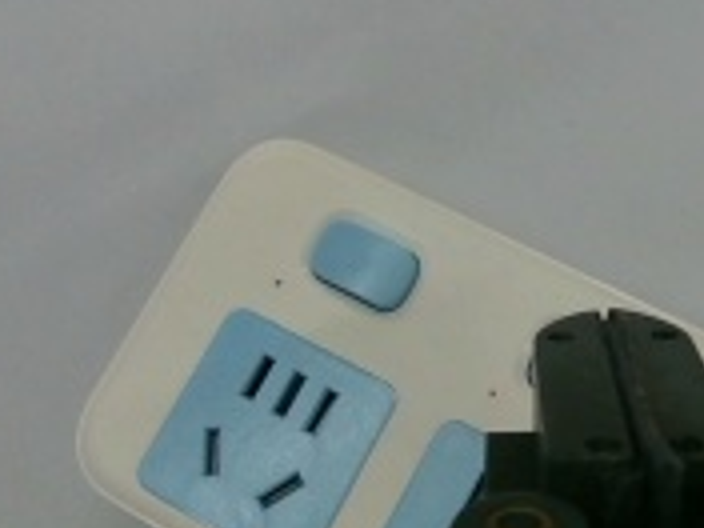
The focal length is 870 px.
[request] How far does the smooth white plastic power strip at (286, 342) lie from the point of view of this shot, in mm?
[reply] 152 mm
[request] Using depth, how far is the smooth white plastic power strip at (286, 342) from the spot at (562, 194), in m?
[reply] 0.066 m
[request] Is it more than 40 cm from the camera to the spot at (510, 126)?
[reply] no
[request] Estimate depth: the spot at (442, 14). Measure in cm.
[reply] 19.7 cm
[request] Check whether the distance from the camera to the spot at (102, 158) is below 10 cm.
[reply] no
